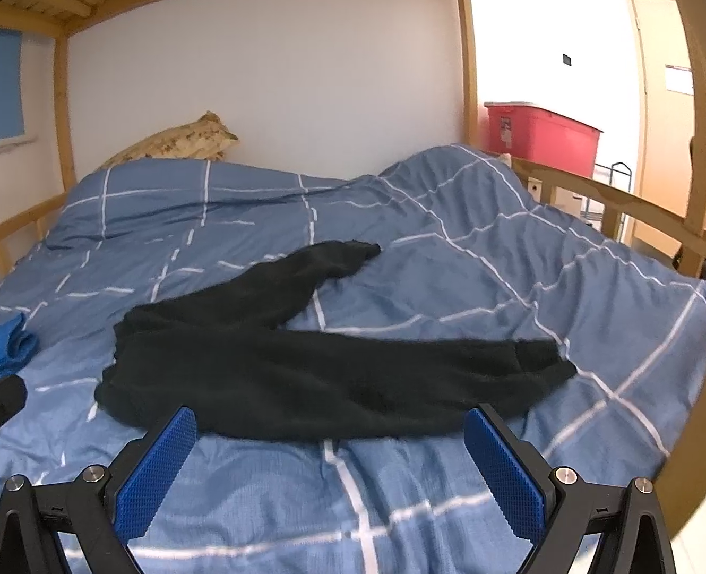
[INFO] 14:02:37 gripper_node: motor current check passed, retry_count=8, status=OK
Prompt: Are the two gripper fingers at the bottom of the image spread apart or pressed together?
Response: Spread apart

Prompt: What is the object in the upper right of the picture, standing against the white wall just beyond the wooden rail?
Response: A red storage bin

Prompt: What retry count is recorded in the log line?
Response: The recorded retry count is 8.

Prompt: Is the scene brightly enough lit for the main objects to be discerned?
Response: Yes, it is adequately lit

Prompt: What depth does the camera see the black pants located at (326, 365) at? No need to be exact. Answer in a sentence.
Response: It's roughly 0.36 m from the lens.

